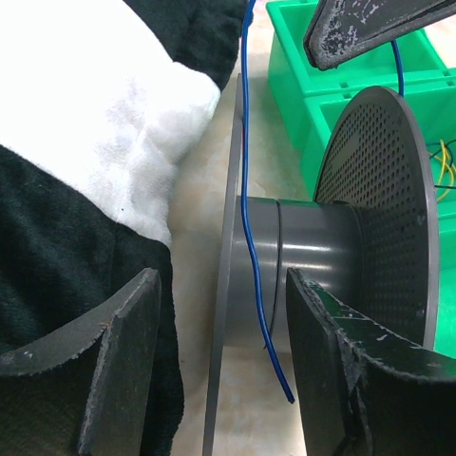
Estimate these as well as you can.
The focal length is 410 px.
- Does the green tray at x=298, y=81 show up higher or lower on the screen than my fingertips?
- higher
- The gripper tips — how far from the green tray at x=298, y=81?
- about 0.229 metres
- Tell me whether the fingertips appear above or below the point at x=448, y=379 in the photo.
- above
